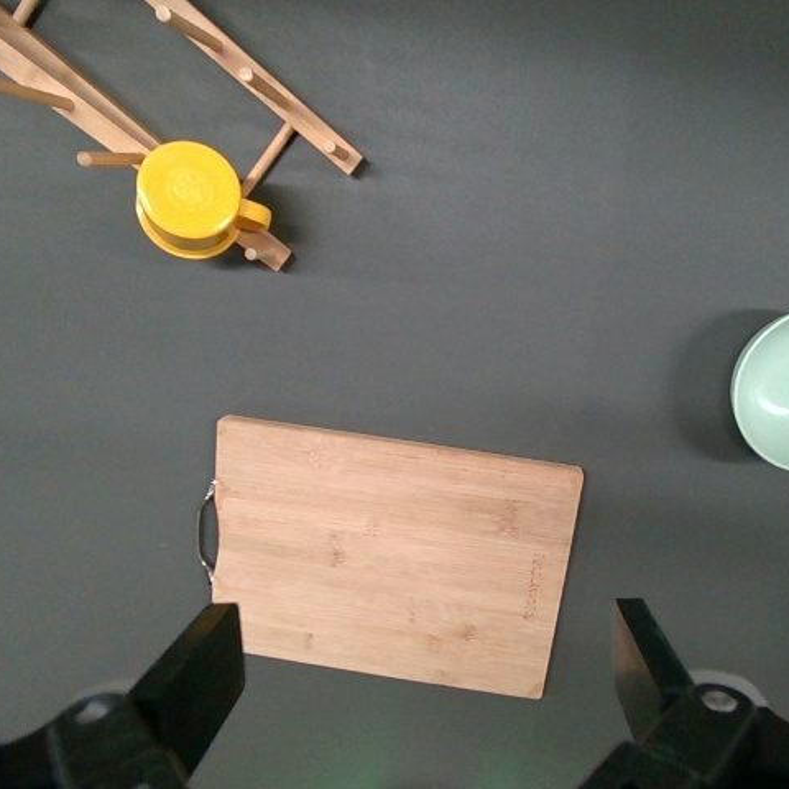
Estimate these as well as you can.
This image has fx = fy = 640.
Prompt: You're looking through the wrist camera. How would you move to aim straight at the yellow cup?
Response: left by 7.2 inches, then up by 6.7 inches

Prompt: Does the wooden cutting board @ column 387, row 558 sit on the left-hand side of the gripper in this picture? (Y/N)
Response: Y

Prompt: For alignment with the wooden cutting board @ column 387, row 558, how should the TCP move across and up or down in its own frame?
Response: left by 2.7 inches, then down by 4.8 inches

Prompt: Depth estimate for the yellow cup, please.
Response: 17.3 inches

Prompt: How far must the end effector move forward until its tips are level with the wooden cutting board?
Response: 16.5 inches

